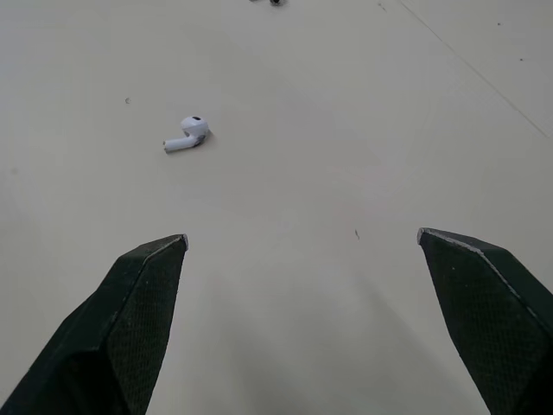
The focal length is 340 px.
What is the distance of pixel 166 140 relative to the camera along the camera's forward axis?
0.21 meters

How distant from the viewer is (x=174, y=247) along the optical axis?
3.60 inches

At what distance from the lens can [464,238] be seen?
8.6 cm

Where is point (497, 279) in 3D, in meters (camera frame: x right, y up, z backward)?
(0.044, -0.014, -0.068)

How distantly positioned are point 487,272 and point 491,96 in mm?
256

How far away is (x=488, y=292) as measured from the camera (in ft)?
0.23

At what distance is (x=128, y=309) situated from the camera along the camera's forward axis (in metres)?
0.06

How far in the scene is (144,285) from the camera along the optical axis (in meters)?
0.07

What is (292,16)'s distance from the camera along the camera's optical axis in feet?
0.90

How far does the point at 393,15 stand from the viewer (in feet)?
0.97

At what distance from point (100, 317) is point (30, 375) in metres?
0.01

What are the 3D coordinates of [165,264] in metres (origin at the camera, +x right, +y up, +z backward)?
(-0.028, -0.014, -0.084)

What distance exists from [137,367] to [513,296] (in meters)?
0.07

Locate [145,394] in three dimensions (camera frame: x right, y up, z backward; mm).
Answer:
(-28, -39, -70)

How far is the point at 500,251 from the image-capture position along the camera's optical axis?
0.07m

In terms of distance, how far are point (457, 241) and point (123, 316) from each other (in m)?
0.08

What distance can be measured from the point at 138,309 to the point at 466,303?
73mm
